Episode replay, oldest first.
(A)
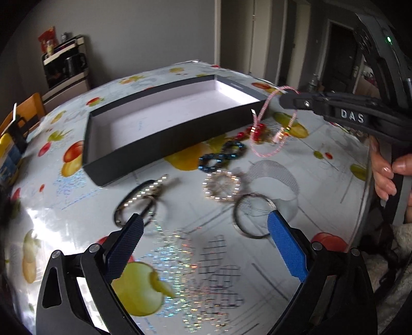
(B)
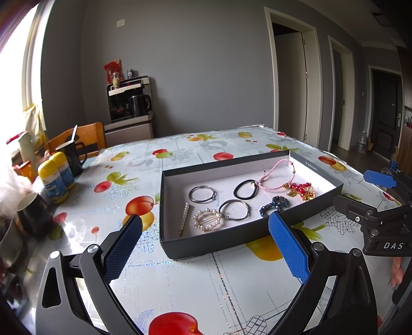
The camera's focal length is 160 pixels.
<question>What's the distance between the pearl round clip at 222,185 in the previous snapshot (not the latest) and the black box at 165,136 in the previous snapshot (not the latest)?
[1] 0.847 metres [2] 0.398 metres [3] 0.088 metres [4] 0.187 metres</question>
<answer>3</answer>
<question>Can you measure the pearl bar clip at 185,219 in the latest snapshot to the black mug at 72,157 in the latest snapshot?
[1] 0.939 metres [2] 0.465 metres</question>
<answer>2</answer>
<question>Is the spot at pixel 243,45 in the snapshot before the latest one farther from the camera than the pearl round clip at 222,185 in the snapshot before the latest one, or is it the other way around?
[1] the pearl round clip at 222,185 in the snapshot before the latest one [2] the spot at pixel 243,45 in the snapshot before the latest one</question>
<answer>2</answer>
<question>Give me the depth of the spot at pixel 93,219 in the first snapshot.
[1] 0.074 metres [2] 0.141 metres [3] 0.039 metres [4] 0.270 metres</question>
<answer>2</answer>
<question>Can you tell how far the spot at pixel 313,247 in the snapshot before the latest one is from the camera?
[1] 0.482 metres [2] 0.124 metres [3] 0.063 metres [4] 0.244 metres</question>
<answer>3</answer>
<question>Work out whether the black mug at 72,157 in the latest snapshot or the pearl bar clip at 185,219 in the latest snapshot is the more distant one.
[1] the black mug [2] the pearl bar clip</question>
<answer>1</answer>
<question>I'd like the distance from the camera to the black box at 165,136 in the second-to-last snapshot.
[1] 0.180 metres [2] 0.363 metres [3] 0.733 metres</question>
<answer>1</answer>
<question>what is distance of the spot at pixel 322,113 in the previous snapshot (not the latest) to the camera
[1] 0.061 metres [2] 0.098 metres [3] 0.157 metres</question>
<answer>2</answer>
